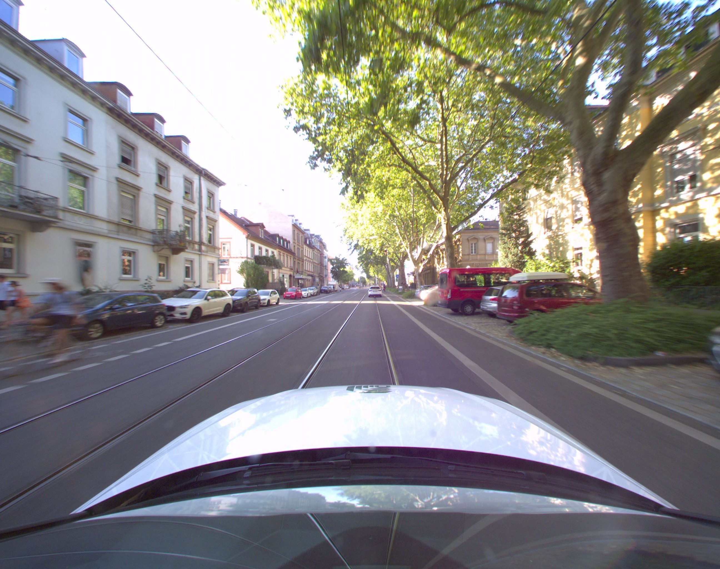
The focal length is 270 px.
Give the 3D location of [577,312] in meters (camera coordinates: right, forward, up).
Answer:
(5.45, 6.92, -0.75)

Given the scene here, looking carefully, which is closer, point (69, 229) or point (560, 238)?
point (69, 229)

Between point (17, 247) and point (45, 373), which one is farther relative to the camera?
point (17, 247)

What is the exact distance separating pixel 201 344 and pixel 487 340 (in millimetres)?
8104

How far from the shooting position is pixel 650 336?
5478mm

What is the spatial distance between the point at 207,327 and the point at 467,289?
40.2 feet

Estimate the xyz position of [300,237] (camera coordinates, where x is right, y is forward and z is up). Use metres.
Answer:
(-15.26, 64.13, 10.72)

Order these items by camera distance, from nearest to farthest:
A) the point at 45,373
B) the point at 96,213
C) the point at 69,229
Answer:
the point at 45,373
the point at 69,229
the point at 96,213

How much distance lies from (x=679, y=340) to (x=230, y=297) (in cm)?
1845

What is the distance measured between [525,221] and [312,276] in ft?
178

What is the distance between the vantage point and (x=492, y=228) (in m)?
45.4

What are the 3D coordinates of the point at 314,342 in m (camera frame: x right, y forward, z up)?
(-1.36, 7.28, -1.59)

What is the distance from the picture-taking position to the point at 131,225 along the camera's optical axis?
56.9 feet

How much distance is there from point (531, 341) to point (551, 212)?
77.0ft

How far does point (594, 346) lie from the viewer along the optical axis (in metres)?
5.56

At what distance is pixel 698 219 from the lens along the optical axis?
541 inches

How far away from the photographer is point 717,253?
35.0ft

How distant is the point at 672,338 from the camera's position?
5621 mm

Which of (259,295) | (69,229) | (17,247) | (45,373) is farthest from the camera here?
(259,295)

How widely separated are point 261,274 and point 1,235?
23.7 metres

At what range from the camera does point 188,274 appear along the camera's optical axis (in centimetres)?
2340

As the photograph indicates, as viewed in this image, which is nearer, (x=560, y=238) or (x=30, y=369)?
(x=30, y=369)

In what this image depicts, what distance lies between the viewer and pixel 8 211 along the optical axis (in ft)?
34.8
